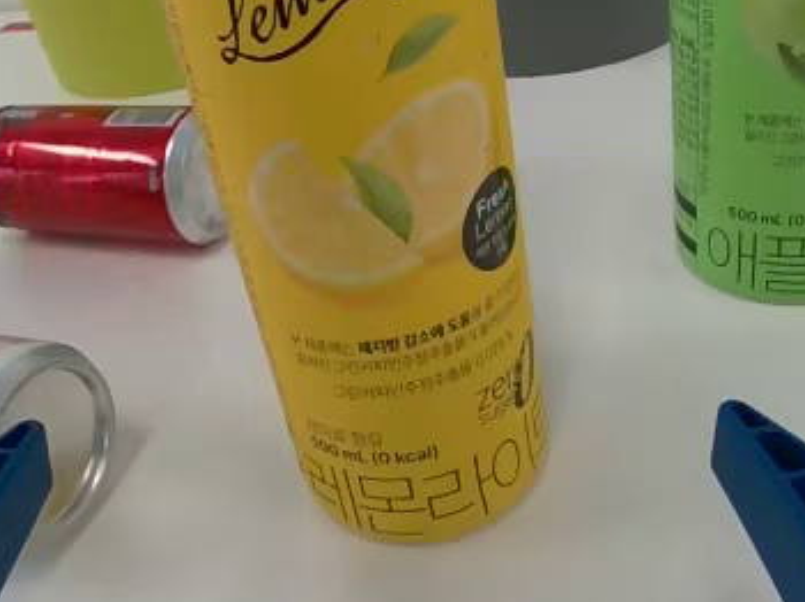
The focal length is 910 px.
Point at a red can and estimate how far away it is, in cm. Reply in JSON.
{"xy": [150, 171], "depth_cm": 32.7}
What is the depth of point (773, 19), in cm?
22.0
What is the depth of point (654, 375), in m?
0.245
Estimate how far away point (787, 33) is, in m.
0.220
